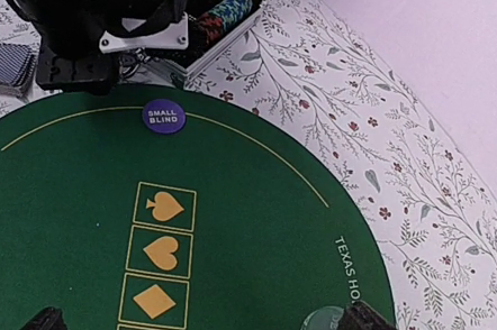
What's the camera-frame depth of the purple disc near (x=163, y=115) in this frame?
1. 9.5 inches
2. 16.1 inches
2. 16.1 inches
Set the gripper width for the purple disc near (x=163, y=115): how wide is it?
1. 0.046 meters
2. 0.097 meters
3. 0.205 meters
1. 0.046 meters
